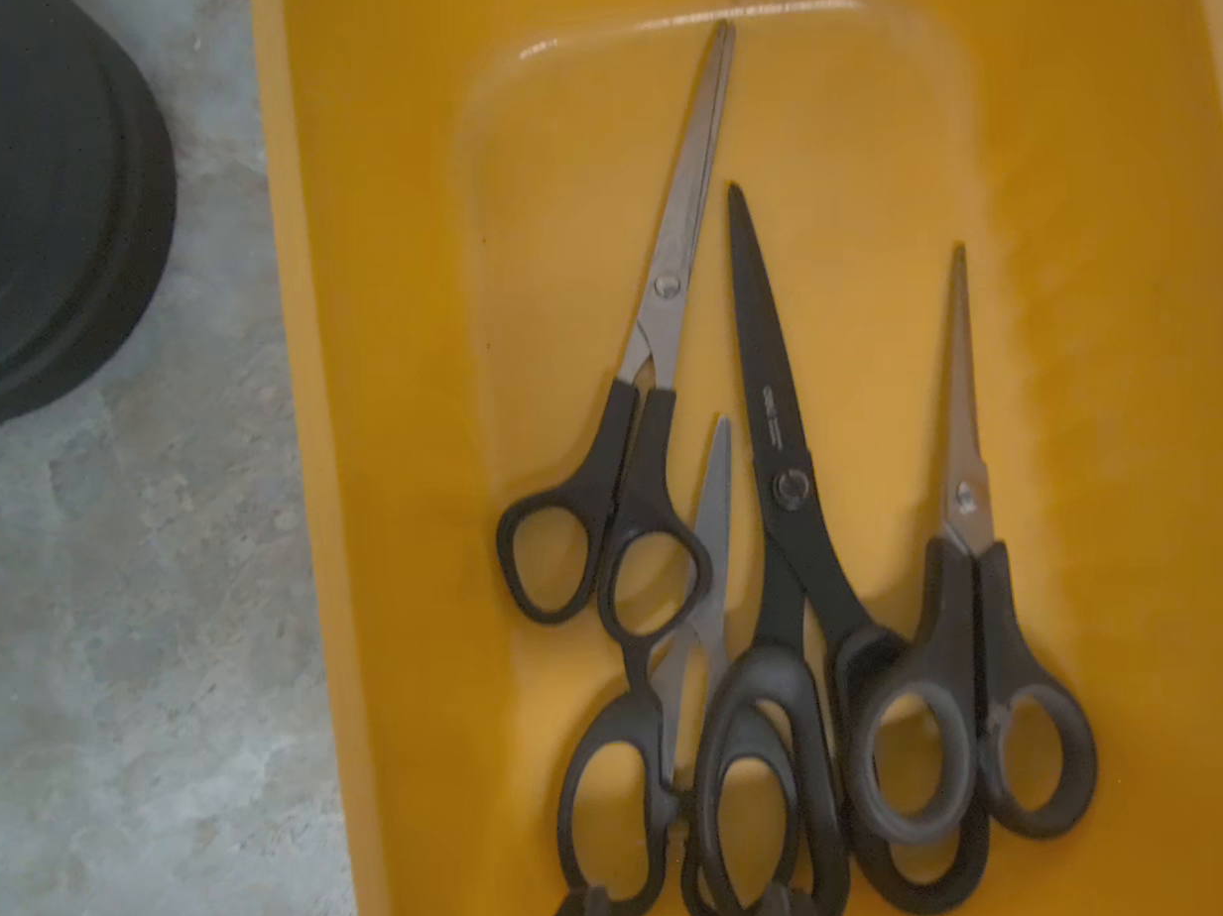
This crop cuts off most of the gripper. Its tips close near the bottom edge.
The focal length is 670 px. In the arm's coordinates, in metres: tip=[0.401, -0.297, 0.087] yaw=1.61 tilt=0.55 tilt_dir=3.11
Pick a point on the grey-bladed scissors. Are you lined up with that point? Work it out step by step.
Grey-bladed scissors: at (640, 718)
Where the gripper would land: (690, 773)
Offset right in the picture ≈ -0.012 m
Offset up in the picture ≈ 0.011 m
Picture right, in the arm's axes = (cos(yaw), sin(yaw)) = (cos(1.61), sin(1.61)) = (-0.039, 0.999)
Picture up, in the arm's axes = (-sin(yaw), cos(yaw)) = (-0.999, -0.039)
Move = offset right × picture right + offset up × picture up = -0.012 × (-0.039, 0.999) + 0.011 × (-0.999, -0.039) = (-0.011, -0.012) m
Target = tip + move = (0.401, -0.297) + (-0.011, -0.012) = (0.390, -0.309) m
Length of the move = √((-0.011)² + (-0.012)²) = 0.016 m
Lined up (within 0.02 m)? 0.016 < 0.02, so yes
